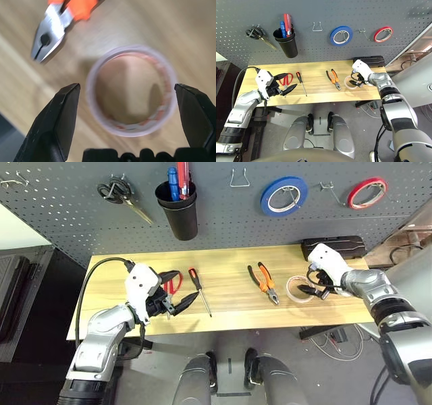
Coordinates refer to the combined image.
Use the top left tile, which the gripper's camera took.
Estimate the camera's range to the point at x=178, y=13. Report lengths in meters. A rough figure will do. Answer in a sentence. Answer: Judging by eye, the point at x=178, y=13 is 0.16m from the camera.
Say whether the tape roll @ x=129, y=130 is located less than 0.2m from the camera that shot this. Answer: Yes.
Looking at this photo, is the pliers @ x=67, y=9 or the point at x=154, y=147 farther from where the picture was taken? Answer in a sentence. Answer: Comparing the pliers @ x=67, y=9 with the point at x=154, y=147, the object at greater depth is the point at x=154, y=147.
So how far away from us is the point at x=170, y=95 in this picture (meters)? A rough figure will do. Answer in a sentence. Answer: The point at x=170, y=95 has a depth from the camera of 0.16m.
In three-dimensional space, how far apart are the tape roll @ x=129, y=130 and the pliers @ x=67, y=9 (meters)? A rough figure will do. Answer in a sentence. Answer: Measured in 3D, the distance from the tape roll @ x=129, y=130 to the pliers @ x=67, y=9 is 0.12m.
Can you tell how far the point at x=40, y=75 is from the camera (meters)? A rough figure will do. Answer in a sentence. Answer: From where the picture was taken, the point at x=40, y=75 is about 0.16m away.
